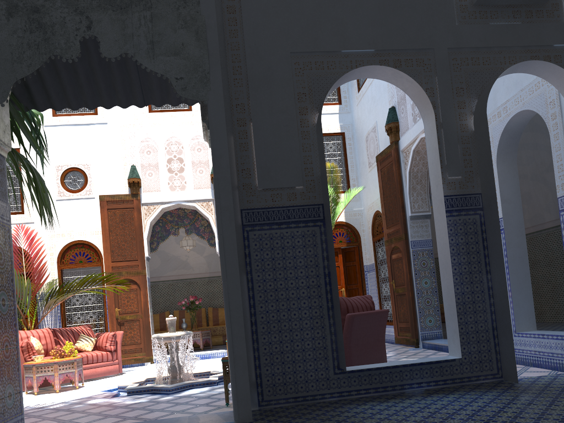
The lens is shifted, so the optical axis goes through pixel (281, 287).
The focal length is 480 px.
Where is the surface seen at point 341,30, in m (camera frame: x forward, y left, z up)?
(2.81, -0.35, 1.50)

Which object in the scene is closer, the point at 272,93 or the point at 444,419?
the point at 444,419

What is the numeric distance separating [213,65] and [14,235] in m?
4.98

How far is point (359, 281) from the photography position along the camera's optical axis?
7551mm

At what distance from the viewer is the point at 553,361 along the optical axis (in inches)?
136

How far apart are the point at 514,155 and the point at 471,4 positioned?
140cm

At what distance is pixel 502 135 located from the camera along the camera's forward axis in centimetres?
383

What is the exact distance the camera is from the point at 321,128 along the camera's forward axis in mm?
2634

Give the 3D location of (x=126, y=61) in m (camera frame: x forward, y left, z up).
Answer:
(3.10, 1.00, 1.45)

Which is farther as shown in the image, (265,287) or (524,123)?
(524,123)

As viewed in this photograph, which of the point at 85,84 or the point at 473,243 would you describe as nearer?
the point at 473,243

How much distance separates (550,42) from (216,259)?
23.9 ft

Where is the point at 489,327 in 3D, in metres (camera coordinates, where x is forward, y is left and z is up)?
(2.82, -1.22, -0.23)

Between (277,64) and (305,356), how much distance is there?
5.47 feet

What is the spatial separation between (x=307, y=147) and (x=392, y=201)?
350cm

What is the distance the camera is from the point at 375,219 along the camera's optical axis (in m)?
7.07

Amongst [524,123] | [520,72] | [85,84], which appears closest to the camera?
[520,72]

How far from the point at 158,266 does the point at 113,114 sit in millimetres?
3107

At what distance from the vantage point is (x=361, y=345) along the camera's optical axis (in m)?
3.45

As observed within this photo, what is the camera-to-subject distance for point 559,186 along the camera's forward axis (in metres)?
3.22

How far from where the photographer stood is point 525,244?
391cm

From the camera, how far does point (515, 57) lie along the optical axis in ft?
9.66

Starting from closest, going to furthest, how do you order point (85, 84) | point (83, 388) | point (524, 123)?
point (85, 84) < point (524, 123) < point (83, 388)
